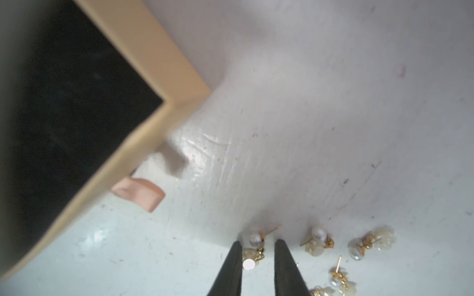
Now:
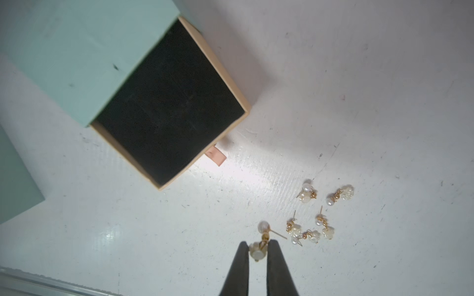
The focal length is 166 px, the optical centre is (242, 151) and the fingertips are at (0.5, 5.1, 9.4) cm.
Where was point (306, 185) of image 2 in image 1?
[318, 228]
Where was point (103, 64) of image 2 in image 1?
out of view
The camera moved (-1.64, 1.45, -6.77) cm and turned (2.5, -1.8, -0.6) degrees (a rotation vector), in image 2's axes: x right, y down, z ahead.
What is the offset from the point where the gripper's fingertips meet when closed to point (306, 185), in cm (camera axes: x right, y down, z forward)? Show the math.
In image 1: (318, 228)
Lens distortion: small
Corrected for the turn = (318, 228) rotated by (-2.5, 1.8, 0.6) degrees = (325, 239)
Disparity in y = 239 - 185 = 54 px
Pixels from centre = 239 - 151 = 88 px
Depth = (focal length × move down - pixels from centre × move ahead) / disparity = (166 × 1.45 - 88 × (-6.77)) / 54 = (240.7 - (-595.76)) / 54 = 836.46 / 54 = 15.5 cm
Right of the camera ≈ 6.0 cm
Down from the camera ≈ 2.9 cm
From the fingertips = (right, down, depth) - fingertips = (6.0, 2.9, 15.5) - (0.5, 5.1, 9.4) = (5.5, -2.2, 6.1) cm
If I closed now, would that point be between the fingertips? no
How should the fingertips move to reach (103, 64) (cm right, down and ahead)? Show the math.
In image 1: out of view, so can't triangulate
Depth ≈ 9.4 cm
Right of the camera ≈ -7.9 cm
Down from the camera ≈ -4.6 cm
From the fingertips = (right, down, depth) - fingertips = (-7.9, -4.6, 9.4) - (0.5, 5.1, 9.4) = (-8.4, -9.7, 0.0) cm
If I closed now, would that point be between the fingertips? no
